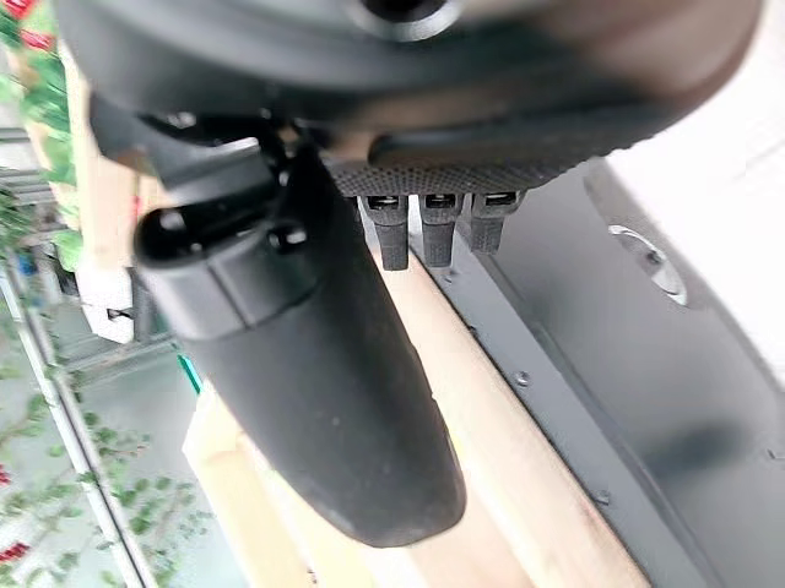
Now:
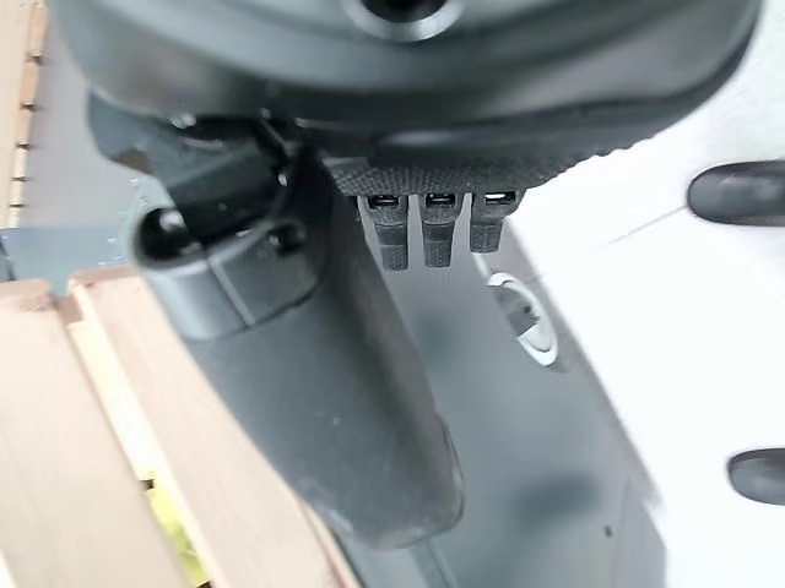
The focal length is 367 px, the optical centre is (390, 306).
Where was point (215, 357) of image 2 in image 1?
on the gripper
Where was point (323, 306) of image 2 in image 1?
on the gripper
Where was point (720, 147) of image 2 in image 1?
out of view
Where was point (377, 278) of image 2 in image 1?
on the gripper
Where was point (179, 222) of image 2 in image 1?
on the gripper
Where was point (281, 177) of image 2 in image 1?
on the gripper
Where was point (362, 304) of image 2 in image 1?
on the gripper
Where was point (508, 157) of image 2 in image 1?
on the gripper
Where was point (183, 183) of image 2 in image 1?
on the gripper
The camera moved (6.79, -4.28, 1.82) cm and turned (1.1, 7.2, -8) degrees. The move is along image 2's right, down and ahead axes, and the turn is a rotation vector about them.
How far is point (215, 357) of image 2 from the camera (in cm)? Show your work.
Same point in image 1: it moves with the camera, so can't triangulate
Estimated depth ~ 6.1 cm
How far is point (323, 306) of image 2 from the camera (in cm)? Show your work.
Same point in image 1: it moves with the camera, so can't triangulate
Estimated depth ~ 6.0 cm
